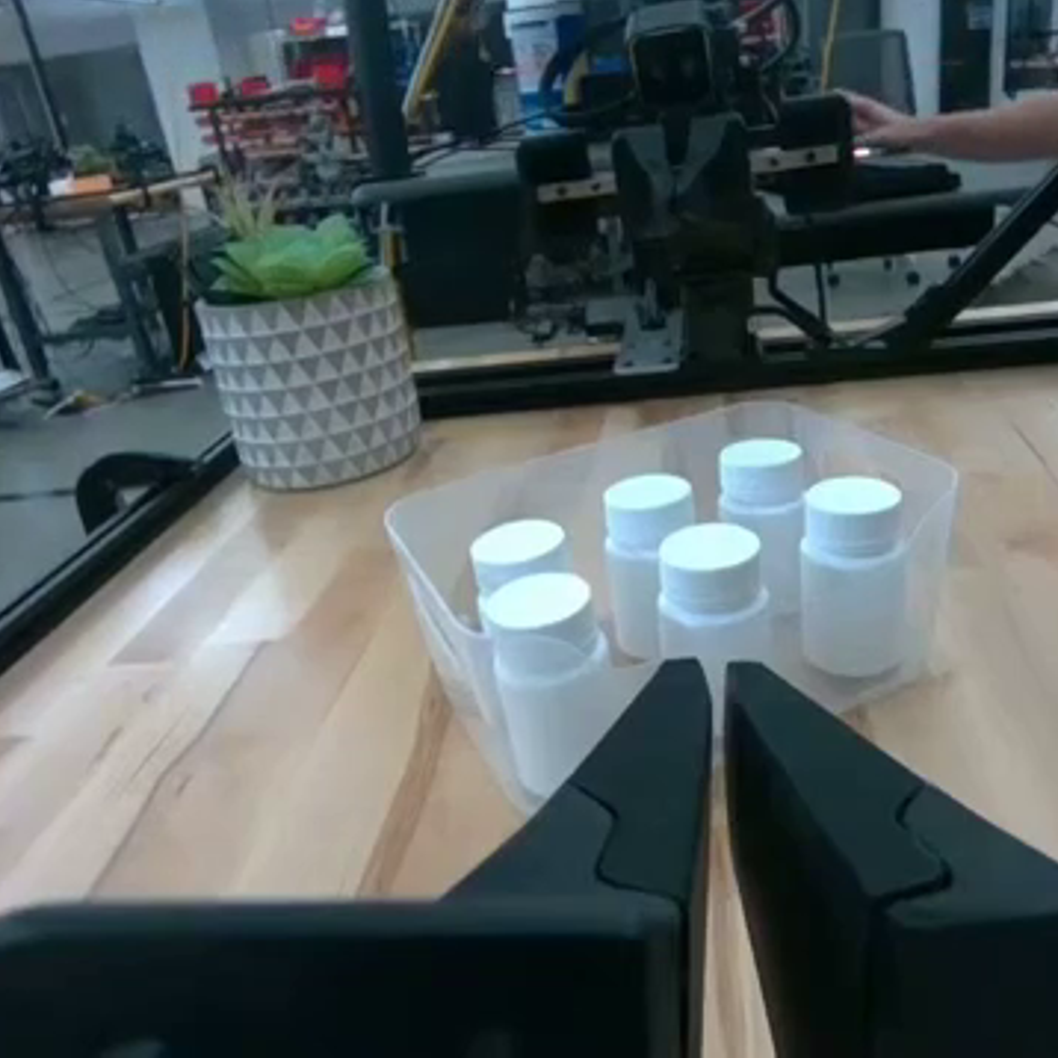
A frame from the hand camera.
What distance is the bottle at x=852, y=557 from the camera at? (Unit: cm)
Approximately 34.7 centimetres.

Determine the physical width of the bottle at x=852, y=557. (Unit: cm)
Roughly 3.8 centimetres.

What's the actual width across the white cap at x=710, y=554? (Unit: cm)
Just about 3.3 centimetres.

Can you tell how far the white cap at x=710, y=554 is from the camera? (Unit: cm)
I'd estimate 33.4 centimetres.

